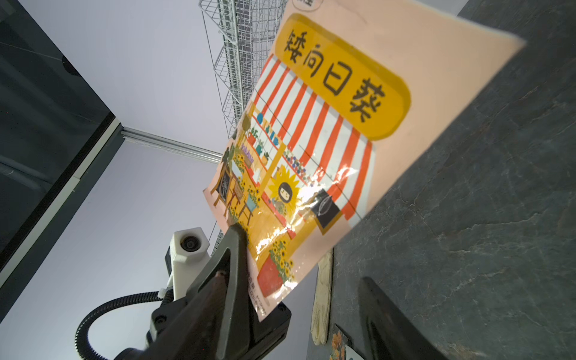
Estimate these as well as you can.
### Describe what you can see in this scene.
A black gripper is holding up a pink and yellow packet with Chinese characters, a red-and-white striped awning and a cartoon sunflower on it. Behind it are a dark grey, stone-like surface on the right, pale walls and a metal wire structure at the top. A white device with a lens and a black ribbed cable are at the lower left.

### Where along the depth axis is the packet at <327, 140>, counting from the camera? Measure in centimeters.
8.8 centimetres

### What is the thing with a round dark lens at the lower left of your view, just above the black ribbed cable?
A white camera-like device

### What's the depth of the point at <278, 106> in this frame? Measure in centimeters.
11.4 centimetres

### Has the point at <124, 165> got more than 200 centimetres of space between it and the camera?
no

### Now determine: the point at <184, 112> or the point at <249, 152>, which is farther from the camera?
the point at <184, 112>

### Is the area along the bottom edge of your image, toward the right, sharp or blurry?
Blurry

